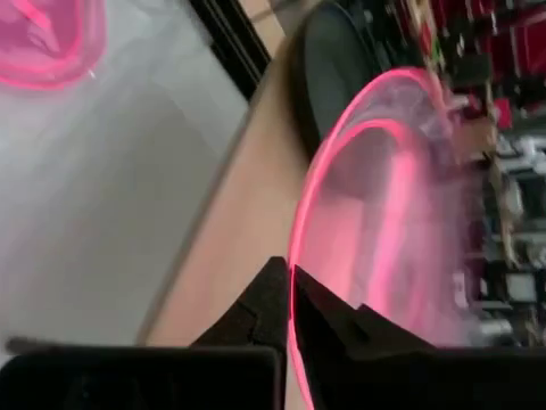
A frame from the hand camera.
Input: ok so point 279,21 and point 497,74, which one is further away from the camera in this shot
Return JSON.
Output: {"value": "point 497,74"}
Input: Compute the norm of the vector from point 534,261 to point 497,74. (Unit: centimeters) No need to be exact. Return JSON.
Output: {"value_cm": 229}
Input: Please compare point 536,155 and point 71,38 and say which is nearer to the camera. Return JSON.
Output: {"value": "point 71,38"}
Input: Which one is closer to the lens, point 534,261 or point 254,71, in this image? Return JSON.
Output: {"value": "point 254,71"}
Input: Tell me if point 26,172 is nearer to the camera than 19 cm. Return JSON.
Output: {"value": false}
